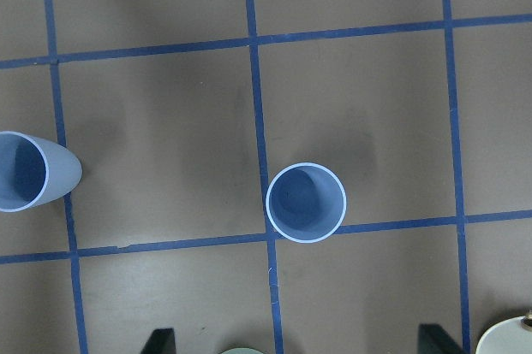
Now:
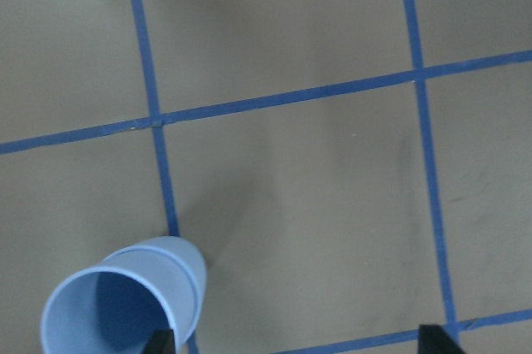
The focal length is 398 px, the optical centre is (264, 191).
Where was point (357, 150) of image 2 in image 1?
[204, 95]
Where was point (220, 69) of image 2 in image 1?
[104, 24]
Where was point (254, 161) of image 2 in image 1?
[125, 96]
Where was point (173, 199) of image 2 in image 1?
[63, 121]
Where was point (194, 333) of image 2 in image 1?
[73, 224]
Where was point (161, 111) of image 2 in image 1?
[57, 52]
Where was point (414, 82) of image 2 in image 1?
[249, 46]
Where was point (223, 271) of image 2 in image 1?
[97, 179]
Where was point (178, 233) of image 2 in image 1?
[65, 145]
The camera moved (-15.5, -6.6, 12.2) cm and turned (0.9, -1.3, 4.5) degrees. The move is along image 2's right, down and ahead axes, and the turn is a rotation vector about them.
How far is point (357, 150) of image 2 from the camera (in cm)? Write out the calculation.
In image 1: (204, 95)
Lens distortion: small
With the camera's turn undone = (204, 95) rotated by (-0.9, 1.3, -4.5) degrees = (206, 107)
Parallax in x = 206 - 357 = -151 px
Pixels from centre = 206 - 264 = -58 px
Depth = (focal length * move right - pixels from centre * move ahead) / parallax = (398 * (-15.5) - (-58) * 12.2) / (-151) = (-6169 - (-707.6)) / (-151) = -5461.4 / (-151) = 36.2 cm
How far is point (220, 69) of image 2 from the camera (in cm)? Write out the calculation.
In image 1: (104, 24)
Lens distortion: small
With the camera's turn undone = (104, 24) rotated by (-0.9, 1.3, -4.5) degrees = (103, 45)
Parallax in x = 103 - 220 = -117 px
Pixels from centre = 103 - 264 = -161 px
Depth = (focal length * move right - pixels from centre * move ahead) / parallax = (398 * (-15.5) - (-161) * 12.2) / (-117) = (-6169 - (-1964.2)) / (-117) = -4204.8 / (-117) = 35.9 cm
